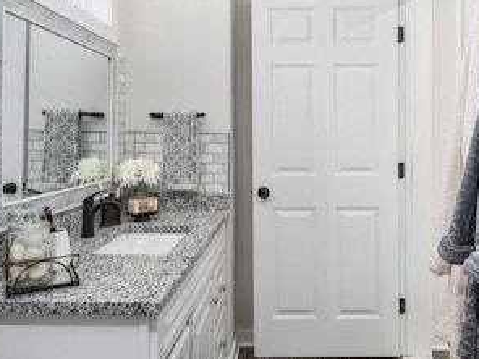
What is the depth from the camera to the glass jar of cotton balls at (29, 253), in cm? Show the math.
Edges: (29, 207), (29, 287)
Actual size parallel to the image plane ~ 22.7 cm
Size in the image = 287 - 207 = 80 px
Focal length ~ 460 px
Depth = focal length * actual size / size in the image = 460 * 22.7 / 80 = 130.5 cm
